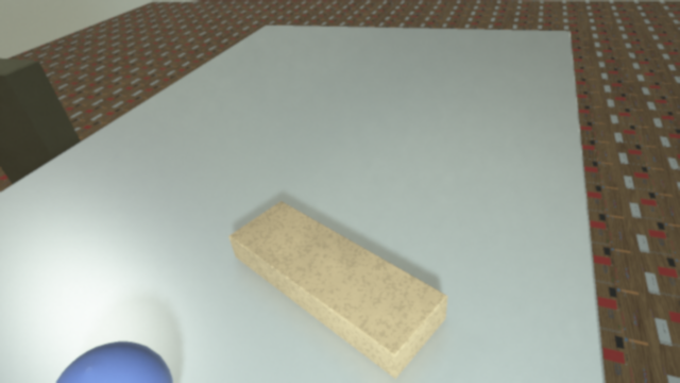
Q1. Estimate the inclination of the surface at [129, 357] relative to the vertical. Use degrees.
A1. 54

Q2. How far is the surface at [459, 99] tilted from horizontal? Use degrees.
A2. 0

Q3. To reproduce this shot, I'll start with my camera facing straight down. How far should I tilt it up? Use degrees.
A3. 53

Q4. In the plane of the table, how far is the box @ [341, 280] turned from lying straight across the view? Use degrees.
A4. 43

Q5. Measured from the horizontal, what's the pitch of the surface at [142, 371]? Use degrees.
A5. 50

